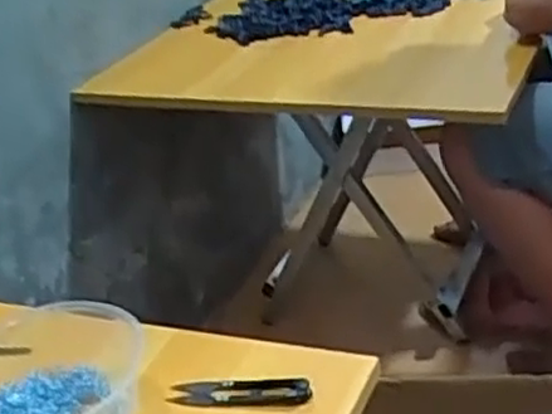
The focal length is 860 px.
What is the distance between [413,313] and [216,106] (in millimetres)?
619

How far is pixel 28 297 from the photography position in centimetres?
115.0

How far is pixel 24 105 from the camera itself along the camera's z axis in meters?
1.194

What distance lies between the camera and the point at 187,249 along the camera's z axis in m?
1.419

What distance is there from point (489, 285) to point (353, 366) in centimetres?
85.9

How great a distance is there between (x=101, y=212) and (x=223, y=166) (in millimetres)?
374

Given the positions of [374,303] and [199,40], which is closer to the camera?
[199,40]

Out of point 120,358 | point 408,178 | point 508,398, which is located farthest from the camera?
point 408,178

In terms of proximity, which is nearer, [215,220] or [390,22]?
[390,22]

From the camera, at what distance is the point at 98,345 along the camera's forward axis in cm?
65.5

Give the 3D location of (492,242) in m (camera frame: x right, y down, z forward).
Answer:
(0.354, 0.058, 1.380)

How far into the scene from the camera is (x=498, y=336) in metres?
1.331

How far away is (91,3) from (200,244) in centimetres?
42.6

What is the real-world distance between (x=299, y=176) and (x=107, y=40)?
22.91 inches

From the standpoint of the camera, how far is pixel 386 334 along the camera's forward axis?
61.10 inches

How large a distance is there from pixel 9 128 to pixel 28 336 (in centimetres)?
53.8

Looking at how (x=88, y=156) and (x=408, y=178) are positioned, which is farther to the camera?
(x=408, y=178)

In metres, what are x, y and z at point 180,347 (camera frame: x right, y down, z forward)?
(-0.071, 0.105, 0.647)

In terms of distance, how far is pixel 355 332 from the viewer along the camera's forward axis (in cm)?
153.0

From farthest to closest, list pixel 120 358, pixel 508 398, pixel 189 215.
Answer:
pixel 189 215
pixel 508 398
pixel 120 358

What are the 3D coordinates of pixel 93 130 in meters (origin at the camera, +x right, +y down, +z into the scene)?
(-0.272, -0.114, 1.336)

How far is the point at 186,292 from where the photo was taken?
4.525 feet

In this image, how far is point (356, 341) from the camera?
1535mm
